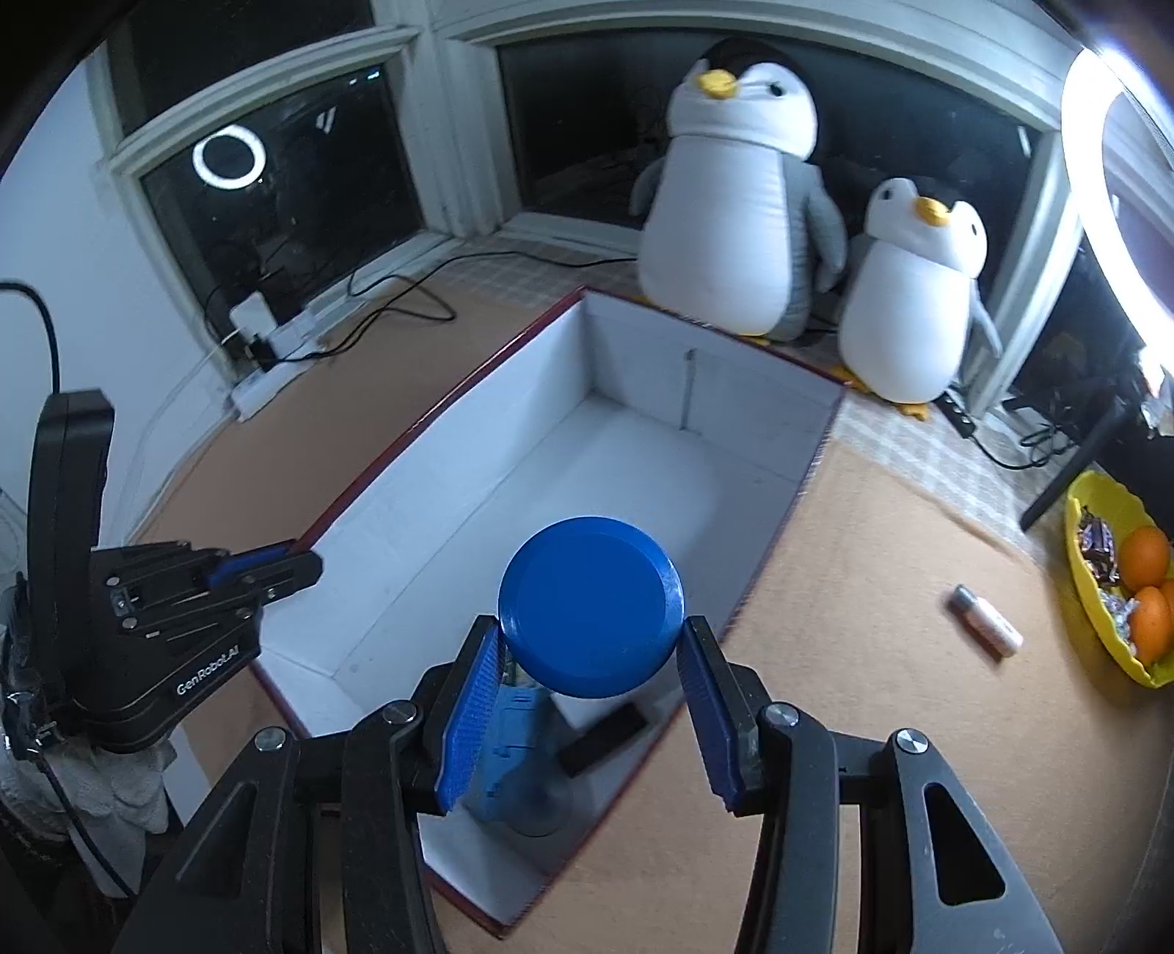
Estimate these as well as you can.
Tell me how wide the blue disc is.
4.9 centimeters, roughly.

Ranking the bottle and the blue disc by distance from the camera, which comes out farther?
The bottle is further.

